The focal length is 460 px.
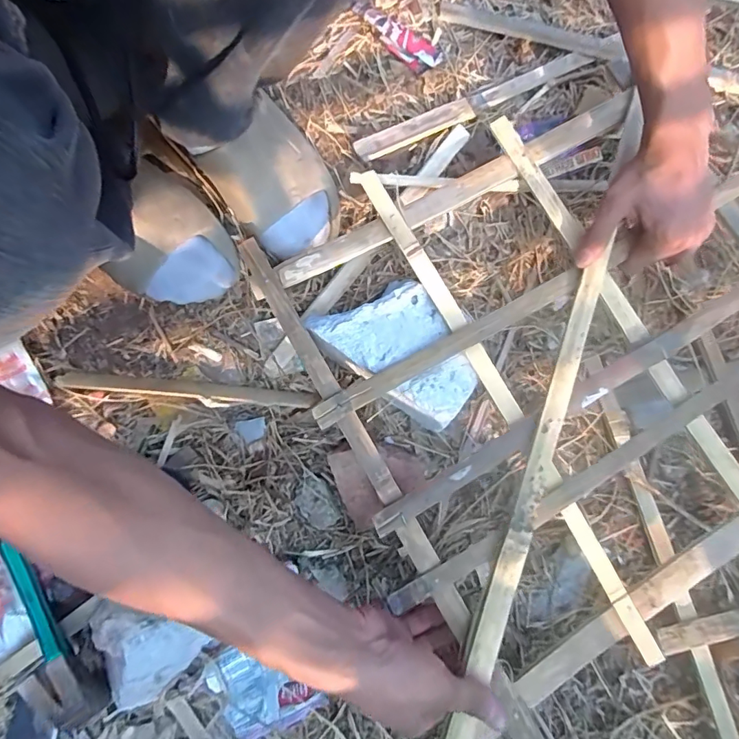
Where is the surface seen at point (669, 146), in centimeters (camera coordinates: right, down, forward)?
(25.0, -18.6, 35.7)

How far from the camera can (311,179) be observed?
48.1cm

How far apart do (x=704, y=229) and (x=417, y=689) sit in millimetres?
428

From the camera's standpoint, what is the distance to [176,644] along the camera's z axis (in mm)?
423

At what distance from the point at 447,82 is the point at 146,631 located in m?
0.612

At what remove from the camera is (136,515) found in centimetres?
30.0

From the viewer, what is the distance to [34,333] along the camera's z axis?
49.8 centimetres

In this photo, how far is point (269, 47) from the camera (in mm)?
263

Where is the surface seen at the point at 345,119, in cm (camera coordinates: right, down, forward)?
(-2.6, -27.8, 50.2)

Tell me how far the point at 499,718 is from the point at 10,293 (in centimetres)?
40.6

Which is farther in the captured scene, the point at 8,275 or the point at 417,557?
the point at 417,557

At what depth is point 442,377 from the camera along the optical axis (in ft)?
1.370

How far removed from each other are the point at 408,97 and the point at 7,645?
653 millimetres

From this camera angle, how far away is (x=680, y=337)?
1.281 feet

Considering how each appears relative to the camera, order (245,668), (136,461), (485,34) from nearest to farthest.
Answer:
(136,461)
(245,668)
(485,34)

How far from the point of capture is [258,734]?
423 millimetres

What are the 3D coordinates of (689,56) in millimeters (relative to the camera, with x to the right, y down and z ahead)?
(246, -240, 325)

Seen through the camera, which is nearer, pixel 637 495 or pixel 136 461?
pixel 136 461

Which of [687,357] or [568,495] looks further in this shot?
[687,357]

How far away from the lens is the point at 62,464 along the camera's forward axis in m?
0.291

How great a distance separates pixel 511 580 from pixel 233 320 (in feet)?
1.210

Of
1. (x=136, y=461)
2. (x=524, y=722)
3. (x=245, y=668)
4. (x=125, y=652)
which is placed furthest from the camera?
(x=245, y=668)

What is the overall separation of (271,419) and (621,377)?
0.334 meters
